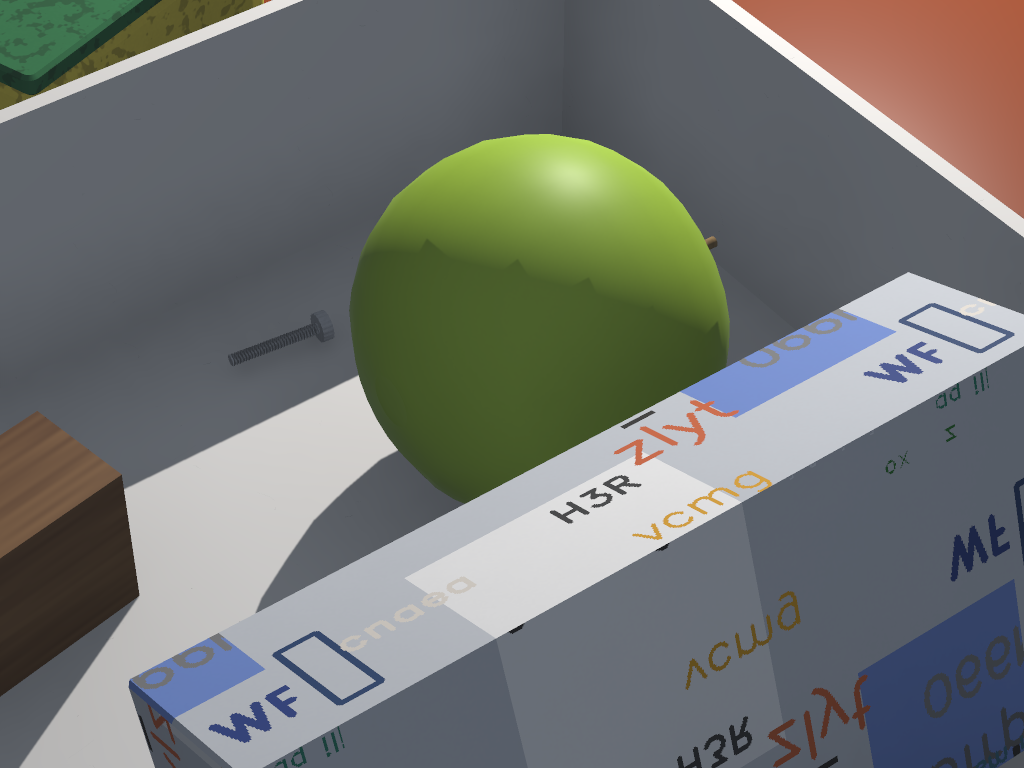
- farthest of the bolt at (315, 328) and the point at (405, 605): The bolt at (315, 328).
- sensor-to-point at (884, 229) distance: 0.55 meters.
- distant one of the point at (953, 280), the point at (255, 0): The point at (255, 0).
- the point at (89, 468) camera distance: 0.52 meters.
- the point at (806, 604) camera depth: 0.45 meters.
